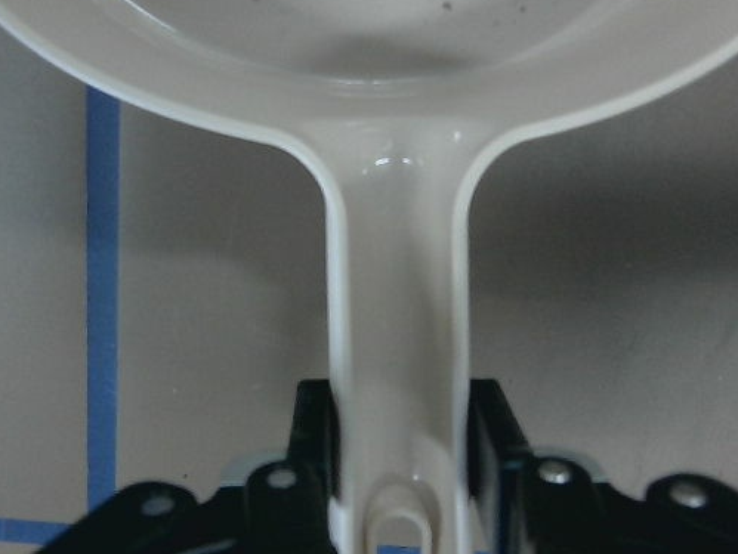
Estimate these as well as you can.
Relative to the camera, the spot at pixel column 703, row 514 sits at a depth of 0.10 meters.
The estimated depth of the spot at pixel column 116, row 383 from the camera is 0.23 meters.
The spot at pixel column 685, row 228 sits 0.22 meters from the camera.
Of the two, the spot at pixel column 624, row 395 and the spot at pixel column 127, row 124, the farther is the spot at pixel column 624, row 395.
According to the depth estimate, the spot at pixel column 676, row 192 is 0.22 meters from the camera.
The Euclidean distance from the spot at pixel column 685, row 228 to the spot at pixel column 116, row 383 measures 0.19 meters.
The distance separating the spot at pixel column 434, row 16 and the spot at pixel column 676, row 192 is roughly 0.09 meters.
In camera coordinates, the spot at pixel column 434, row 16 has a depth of 0.20 meters.
